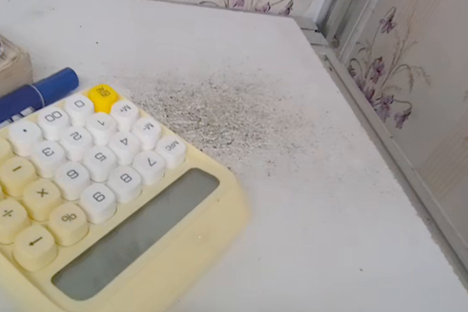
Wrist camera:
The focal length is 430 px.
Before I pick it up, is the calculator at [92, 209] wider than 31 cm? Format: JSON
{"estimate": false}
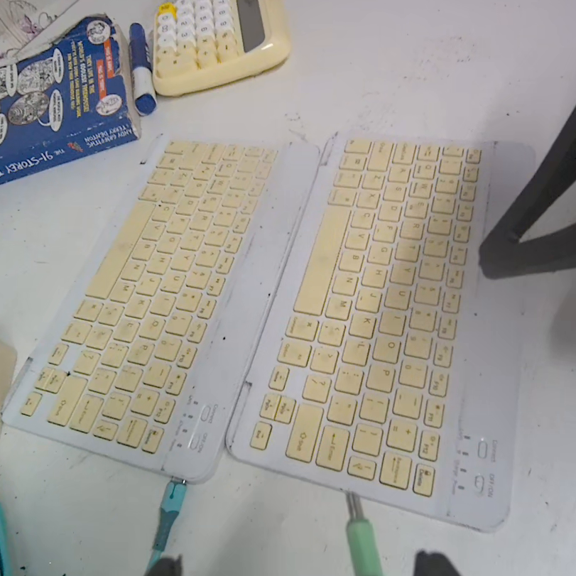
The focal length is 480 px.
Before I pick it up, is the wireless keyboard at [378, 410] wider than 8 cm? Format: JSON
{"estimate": true}
